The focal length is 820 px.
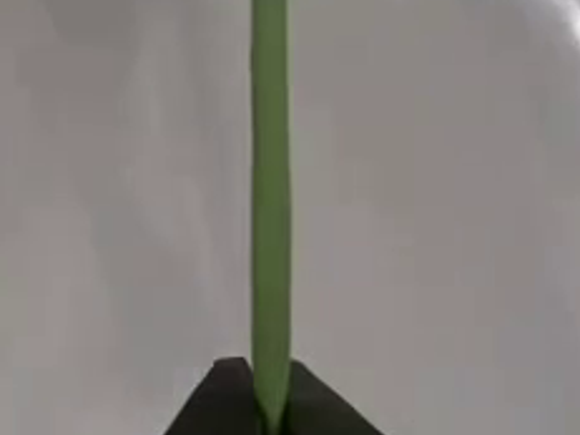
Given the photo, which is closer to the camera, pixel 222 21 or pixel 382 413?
pixel 382 413

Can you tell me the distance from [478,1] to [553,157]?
0.390ft

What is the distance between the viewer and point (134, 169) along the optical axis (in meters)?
0.312

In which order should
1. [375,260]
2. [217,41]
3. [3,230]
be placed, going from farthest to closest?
1. [217,41]
2. [375,260]
3. [3,230]

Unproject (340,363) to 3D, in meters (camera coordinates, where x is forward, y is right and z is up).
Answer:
(0.285, 0.017, -0.051)

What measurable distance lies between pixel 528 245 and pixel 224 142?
136mm

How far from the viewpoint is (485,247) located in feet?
1.143

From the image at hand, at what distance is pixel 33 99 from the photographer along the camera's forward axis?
31.8 centimetres

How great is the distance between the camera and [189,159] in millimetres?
326

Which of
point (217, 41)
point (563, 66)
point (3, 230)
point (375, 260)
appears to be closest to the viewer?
point (3, 230)

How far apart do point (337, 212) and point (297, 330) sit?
64mm

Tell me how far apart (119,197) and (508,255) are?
164 mm

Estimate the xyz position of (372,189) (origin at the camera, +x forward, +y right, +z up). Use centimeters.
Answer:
(35.1, 3.4, 1.1)

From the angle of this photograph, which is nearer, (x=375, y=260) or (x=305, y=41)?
(x=375, y=260)

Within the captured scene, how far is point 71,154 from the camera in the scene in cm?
30.7

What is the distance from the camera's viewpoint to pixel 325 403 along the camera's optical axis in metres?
0.089

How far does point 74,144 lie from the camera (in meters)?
0.310

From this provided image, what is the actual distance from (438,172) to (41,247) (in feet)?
0.599

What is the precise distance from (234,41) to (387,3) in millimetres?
104

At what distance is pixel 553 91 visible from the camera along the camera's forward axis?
44.4cm

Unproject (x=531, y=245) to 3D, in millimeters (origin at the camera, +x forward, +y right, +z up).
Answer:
(359, 101, -12)

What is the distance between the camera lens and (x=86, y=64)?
341 millimetres

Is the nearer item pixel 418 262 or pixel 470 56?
pixel 418 262
